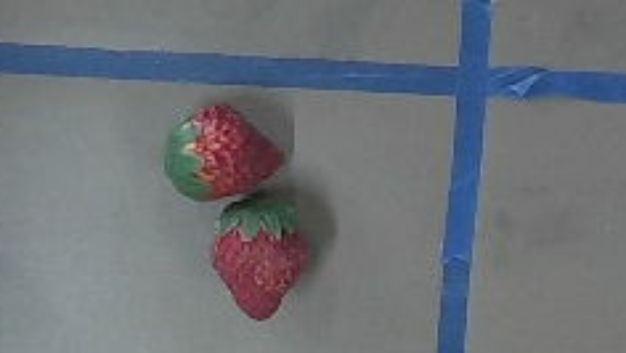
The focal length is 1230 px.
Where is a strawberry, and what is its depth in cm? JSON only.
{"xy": [221, 157], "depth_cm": 39.4}
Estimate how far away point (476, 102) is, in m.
0.42
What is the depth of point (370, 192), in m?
0.43
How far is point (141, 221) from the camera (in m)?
0.43
